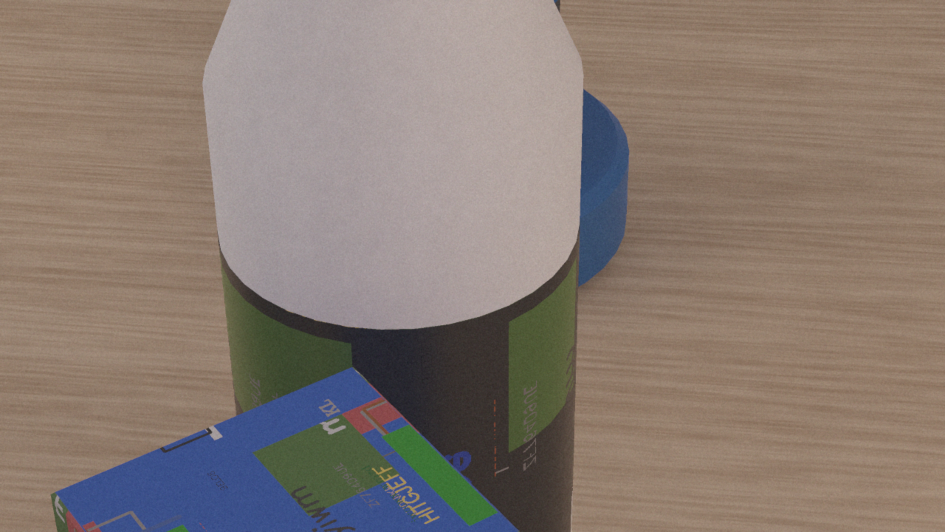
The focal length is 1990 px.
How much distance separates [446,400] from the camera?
0.401 meters

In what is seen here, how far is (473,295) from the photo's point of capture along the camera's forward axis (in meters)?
0.388

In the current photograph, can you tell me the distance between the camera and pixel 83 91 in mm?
755

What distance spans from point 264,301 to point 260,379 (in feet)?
0.075

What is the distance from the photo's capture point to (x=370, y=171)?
14.46 inches

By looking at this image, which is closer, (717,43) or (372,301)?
(372,301)

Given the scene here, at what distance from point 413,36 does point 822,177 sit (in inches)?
14.39

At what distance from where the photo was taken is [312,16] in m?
0.364

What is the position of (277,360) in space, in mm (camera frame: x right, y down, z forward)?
(-40, 19, 404)

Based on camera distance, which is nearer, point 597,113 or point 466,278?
point 466,278

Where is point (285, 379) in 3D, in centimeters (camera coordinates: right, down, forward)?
(-3.8, 2.3, 40.6)

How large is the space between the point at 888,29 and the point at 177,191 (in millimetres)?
291

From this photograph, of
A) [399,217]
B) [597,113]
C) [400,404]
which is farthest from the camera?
[597,113]

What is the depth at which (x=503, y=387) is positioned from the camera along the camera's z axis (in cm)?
40.6

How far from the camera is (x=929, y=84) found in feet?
2.471

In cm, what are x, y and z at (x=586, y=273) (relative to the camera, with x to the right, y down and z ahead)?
(3.7, 0.3, 64.4)

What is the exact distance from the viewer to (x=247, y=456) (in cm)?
33.6

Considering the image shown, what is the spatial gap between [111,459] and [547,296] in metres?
0.224

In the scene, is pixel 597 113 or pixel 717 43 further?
pixel 717 43

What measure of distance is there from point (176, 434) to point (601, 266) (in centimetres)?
15.1

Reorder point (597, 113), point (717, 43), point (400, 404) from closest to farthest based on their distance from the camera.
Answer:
1. point (400, 404)
2. point (597, 113)
3. point (717, 43)

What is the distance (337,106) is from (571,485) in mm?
130

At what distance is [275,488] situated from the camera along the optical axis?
33.0cm
